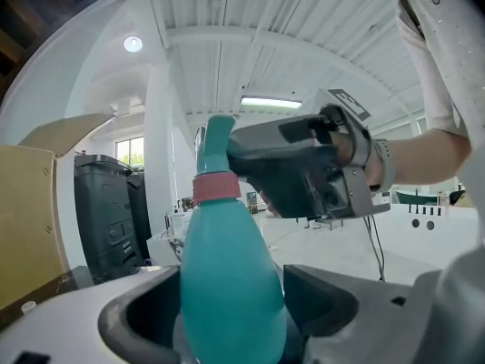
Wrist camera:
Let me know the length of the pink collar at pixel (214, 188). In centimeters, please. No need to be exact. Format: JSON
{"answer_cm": 3}
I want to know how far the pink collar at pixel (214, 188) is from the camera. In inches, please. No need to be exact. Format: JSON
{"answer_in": 4}
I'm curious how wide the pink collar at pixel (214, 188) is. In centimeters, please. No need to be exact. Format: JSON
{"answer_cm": 2}
